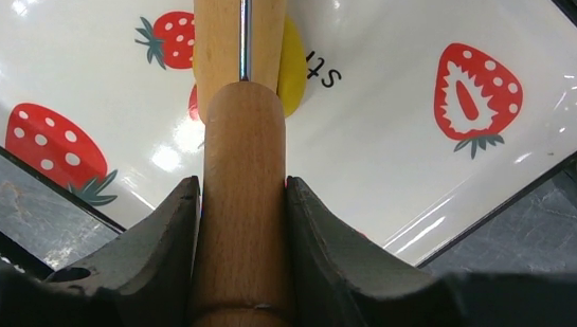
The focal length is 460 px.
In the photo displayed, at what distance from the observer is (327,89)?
25.6 cm

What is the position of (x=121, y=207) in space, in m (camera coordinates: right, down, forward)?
(-0.109, 0.029, 0.292)

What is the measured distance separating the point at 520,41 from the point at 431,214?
0.114 metres

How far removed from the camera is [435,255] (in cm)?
31.8

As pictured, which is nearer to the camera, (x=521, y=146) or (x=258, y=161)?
(x=258, y=161)

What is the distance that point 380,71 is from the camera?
0.824 ft

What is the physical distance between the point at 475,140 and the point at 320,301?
0.757 ft

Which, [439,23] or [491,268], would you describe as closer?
[439,23]

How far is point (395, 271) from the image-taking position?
0.078m

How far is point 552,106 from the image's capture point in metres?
0.261

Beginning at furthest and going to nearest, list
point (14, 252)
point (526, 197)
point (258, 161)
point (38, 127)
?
point (14, 252) → point (526, 197) → point (38, 127) → point (258, 161)

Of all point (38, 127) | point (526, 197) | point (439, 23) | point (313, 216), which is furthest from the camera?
point (526, 197)

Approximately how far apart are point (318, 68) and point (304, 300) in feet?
0.592

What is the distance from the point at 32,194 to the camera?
0.971 feet

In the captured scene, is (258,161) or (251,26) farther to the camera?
(251,26)

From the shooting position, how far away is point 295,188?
12.9 centimetres

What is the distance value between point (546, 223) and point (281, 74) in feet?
0.663

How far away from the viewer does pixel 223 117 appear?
147 mm

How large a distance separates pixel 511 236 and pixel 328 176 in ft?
0.423

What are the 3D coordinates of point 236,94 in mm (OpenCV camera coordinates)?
(-18, -23, 152)

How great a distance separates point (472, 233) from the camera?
0.311 metres

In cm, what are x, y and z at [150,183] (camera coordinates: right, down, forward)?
(-8.8, 1.3, 28.7)
